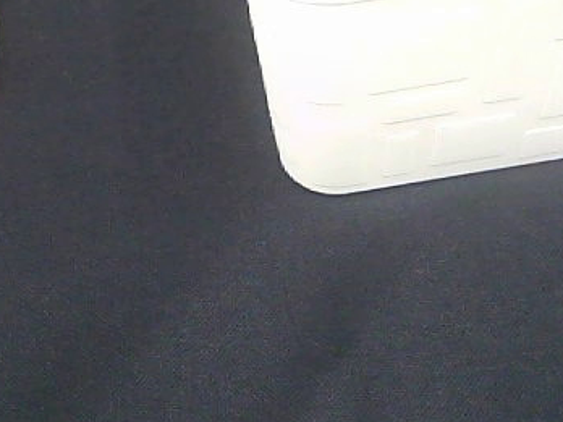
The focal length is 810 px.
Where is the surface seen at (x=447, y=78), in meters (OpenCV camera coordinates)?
(0.077, -0.061, 0.371)

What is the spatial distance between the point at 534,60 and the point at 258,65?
0.637 ft

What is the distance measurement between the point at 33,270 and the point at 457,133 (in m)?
0.23

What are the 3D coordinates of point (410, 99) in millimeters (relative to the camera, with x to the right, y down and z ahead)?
(61, -53, 381)

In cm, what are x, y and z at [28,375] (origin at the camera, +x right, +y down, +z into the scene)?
(-12.0, 7.8, 39.3)

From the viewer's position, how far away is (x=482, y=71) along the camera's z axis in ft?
1.22

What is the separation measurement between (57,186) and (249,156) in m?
0.11

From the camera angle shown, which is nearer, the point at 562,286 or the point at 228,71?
the point at 562,286

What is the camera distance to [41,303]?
0.42 m

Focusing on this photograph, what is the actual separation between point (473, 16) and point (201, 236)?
7.28 inches

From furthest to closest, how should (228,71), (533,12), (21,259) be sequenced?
(228,71)
(21,259)
(533,12)

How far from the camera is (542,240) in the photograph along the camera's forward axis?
426mm

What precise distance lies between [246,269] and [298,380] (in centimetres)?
6.7

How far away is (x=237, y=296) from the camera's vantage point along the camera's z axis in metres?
0.41

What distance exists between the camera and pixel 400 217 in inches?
17.23

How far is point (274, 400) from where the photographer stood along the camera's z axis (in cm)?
38.1

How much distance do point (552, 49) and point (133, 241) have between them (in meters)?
0.23

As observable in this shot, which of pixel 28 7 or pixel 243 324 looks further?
pixel 28 7

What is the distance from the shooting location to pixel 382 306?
407 mm

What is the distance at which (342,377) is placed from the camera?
0.39 m

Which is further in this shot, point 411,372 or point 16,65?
point 16,65

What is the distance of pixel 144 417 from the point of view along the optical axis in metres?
0.38

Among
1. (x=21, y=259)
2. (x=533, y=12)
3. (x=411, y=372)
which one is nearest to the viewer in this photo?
(x=533, y=12)
